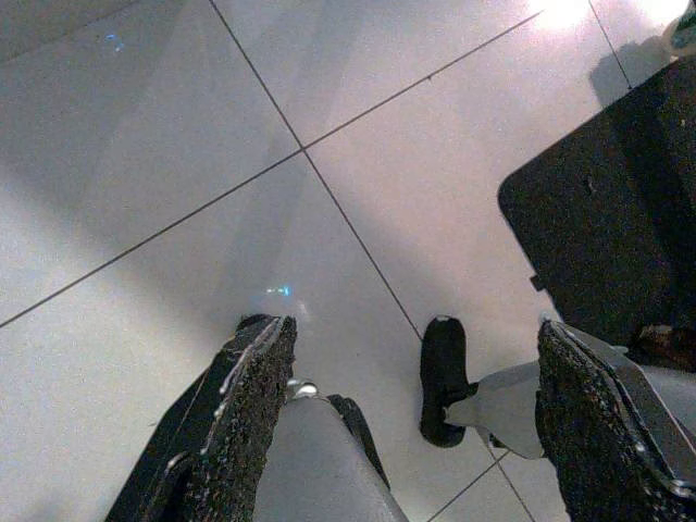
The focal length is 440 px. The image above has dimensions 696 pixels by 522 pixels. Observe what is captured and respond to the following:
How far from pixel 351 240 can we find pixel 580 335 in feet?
1.864

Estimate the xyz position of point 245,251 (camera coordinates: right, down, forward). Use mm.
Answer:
(-151, -11, 627)

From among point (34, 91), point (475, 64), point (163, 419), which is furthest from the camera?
point (475, 64)

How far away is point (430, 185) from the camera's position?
2.275 ft

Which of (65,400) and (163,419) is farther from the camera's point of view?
(65,400)

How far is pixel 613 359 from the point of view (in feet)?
0.293

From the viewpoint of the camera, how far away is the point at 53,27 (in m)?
0.537

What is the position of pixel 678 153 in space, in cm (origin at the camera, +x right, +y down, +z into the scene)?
(59.6, -19.4, 80.9)

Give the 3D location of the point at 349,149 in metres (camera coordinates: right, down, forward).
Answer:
(-0.004, -0.164, 0.662)

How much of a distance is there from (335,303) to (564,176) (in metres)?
0.445

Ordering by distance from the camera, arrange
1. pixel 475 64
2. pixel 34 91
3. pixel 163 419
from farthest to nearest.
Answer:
pixel 475 64 → pixel 34 91 → pixel 163 419

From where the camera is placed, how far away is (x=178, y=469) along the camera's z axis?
65 mm

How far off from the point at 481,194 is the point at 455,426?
36.6 cm

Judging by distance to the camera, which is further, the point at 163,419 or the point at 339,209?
the point at 339,209

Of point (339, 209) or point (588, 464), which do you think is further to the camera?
point (339, 209)

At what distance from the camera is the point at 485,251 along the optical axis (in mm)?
719

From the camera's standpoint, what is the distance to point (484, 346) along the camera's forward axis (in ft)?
2.375

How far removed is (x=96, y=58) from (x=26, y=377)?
421 mm

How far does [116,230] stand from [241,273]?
172mm

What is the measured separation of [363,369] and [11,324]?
46.8cm

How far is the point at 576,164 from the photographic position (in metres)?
0.755

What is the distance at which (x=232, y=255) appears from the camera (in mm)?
623

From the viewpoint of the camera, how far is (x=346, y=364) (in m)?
0.664
